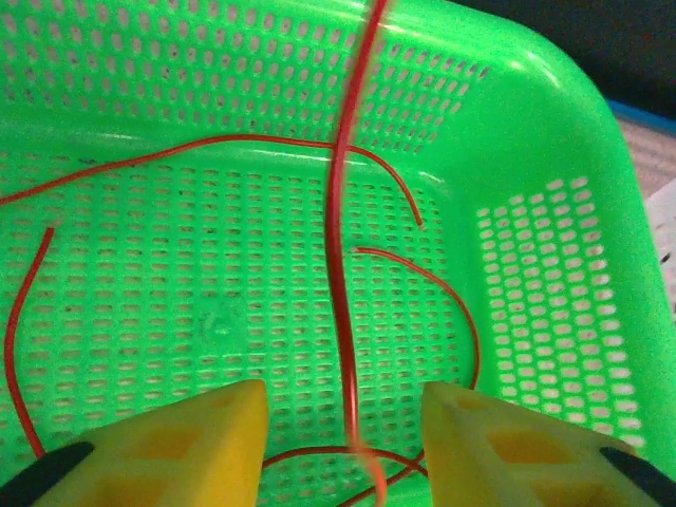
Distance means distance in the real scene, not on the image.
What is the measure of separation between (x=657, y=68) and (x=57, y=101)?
452 mm

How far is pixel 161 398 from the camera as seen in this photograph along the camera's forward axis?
0.186 metres

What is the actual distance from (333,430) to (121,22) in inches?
8.06

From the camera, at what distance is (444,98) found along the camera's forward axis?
217 millimetres

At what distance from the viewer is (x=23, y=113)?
0.187 metres

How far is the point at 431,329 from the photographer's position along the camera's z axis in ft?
0.796

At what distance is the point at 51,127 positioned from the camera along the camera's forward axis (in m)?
0.193

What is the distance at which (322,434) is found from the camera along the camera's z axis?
20.7cm

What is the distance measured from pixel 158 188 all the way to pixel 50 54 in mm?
69

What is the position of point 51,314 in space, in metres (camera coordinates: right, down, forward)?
(-0.126, 0.027, 0.179)

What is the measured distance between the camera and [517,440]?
2.76 inches

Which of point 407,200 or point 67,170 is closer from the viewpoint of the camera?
point 67,170

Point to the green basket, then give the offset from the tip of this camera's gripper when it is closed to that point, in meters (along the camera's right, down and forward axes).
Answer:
[528,127], offset (0.101, -0.101, 0.125)

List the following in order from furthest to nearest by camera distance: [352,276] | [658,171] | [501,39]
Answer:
[658,171]
[352,276]
[501,39]

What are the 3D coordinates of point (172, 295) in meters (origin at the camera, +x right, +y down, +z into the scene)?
(-0.080, 0.020, 0.199)

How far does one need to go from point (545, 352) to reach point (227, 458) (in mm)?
200

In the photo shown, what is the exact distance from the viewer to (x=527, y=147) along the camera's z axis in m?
0.223

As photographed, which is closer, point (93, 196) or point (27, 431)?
point (27, 431)
